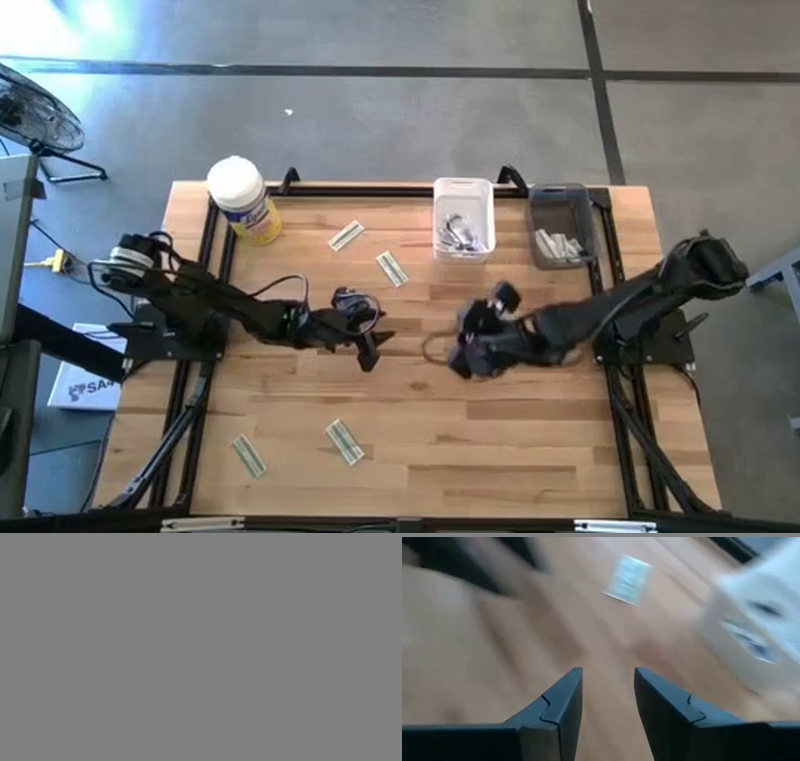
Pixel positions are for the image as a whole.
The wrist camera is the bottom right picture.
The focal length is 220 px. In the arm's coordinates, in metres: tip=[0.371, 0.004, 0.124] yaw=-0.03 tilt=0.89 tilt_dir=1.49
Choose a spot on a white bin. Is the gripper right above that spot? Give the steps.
White bin: at (765, 630)
Spot straight below the gripper: (591, 722)
Offset right in the picture: about 0.160 m
Offset up in the picture: about 0.073 m
Picture right, in the arm's axes = (cos(yaw), sin(yaw)) = (cos(-0.03), sin(-0.03)) = (1.000, -0.030)
Picture up, in the arm's axes = (-sin(yaw), cos(yaw)) = (0.030, 1.000)
Move = offset right * picture right + offset up * picture up = 0.160 * (1.000, -0.030) + 0.073 * (0.030, 1.000) = (0.162, 0.068) m
New position = tip + move = (0.371, 0.004) + (0.162, 0.068) = (0.533, 0.072) m
Distance to move = sqrt(0.162^2 + 0.068^2) = 0.176 m
Lined up (within 0.02 m)? 0.176 >= 0.02, so no
